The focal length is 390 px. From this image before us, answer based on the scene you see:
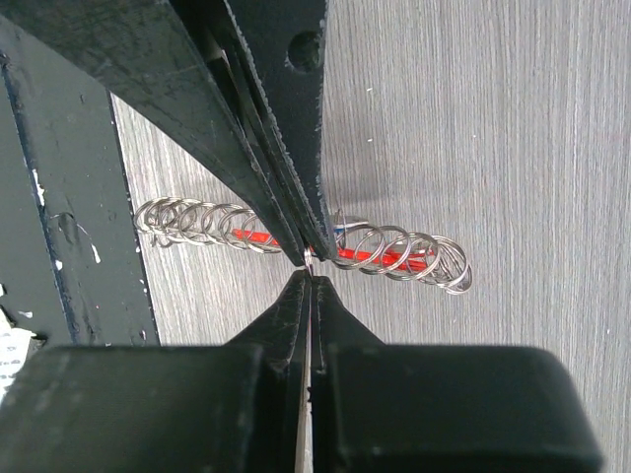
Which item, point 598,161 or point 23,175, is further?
point 598,161

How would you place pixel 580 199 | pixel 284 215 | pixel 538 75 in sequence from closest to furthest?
pixel 284 215, pixel 538 75, pixel 580 199

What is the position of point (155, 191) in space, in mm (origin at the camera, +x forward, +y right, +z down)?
(268, -113, -31)

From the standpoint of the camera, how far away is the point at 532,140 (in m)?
0.29

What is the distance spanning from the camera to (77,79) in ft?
0.81

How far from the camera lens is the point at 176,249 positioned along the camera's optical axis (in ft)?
0.91

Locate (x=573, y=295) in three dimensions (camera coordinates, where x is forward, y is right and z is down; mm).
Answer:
(318, 213, 49)

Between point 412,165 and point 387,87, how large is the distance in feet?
0.19

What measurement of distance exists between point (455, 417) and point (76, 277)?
30.7cm

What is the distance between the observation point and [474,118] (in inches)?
10.98

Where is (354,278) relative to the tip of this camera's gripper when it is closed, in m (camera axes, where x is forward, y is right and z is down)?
(0.147, 0.031, 0.014)

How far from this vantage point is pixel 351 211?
0.28 m

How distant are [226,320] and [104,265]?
96 mm

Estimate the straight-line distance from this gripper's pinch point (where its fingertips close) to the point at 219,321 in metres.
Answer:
0.17

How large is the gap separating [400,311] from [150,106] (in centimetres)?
26.5

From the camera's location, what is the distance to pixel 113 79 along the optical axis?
68 mm

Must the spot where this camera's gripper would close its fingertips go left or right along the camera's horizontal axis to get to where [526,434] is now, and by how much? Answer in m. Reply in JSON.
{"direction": "right", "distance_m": 0.019}

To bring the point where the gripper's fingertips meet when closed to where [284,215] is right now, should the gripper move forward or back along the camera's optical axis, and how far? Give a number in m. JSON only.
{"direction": "back", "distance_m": 0.033}

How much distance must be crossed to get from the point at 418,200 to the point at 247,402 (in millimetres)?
267

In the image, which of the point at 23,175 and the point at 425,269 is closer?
the point at 425,269

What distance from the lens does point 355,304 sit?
0.30 metres

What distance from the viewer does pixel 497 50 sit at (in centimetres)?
27.0

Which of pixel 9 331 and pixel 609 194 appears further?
pixel 609 194

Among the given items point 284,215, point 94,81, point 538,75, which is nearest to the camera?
point 284,215

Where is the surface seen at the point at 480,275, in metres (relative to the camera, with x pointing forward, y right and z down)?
(0.306, 0.130, 0.031)

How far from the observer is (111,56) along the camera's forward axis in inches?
2.54

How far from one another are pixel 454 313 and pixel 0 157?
1.130ft
